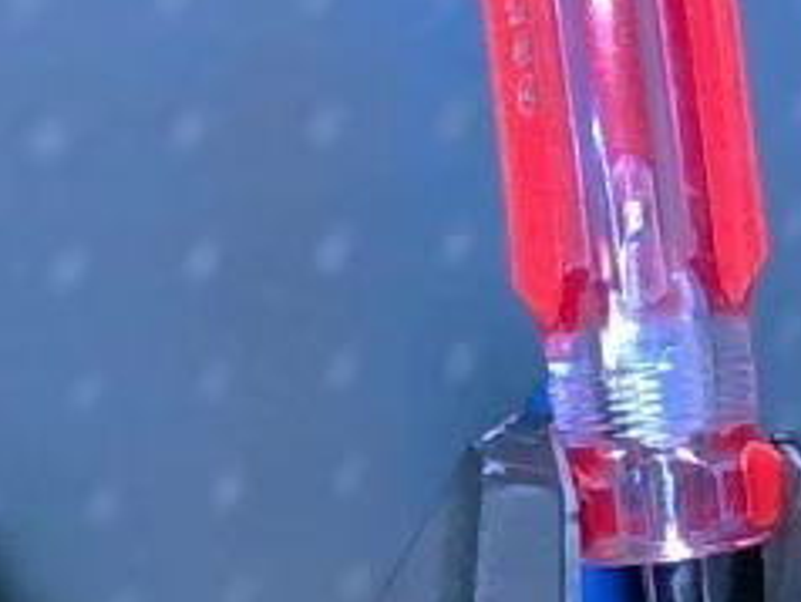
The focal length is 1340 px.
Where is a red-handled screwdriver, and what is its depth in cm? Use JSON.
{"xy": [634, 203], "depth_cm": 11.8}
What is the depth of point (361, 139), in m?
0.241
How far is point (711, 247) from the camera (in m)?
0.117
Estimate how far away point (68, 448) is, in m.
0.249
